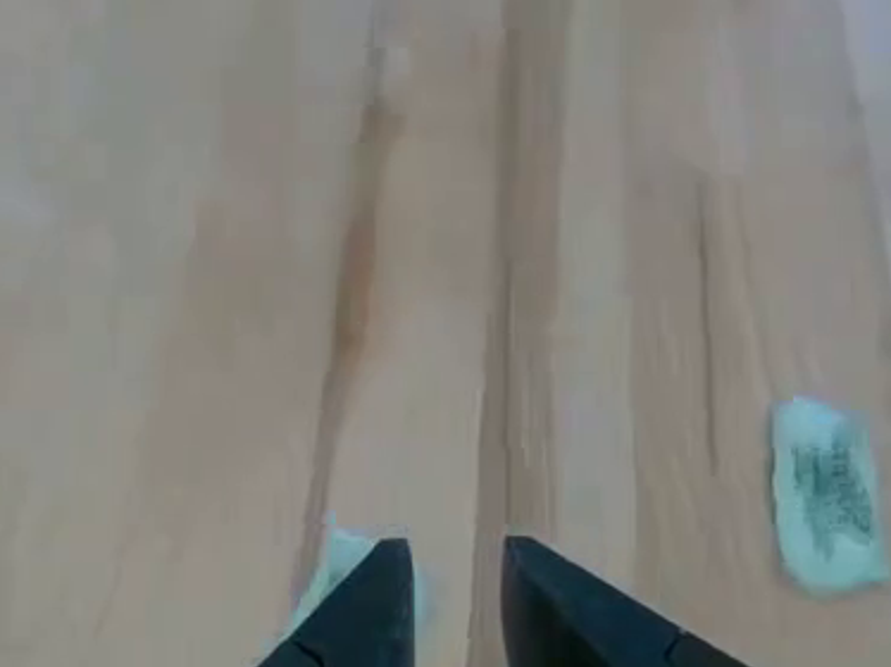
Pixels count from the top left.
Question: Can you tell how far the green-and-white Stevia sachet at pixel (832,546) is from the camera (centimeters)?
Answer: It's about 21.5 centimeters away.

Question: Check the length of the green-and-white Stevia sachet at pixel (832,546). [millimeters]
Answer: About 58 millimeters, I think.

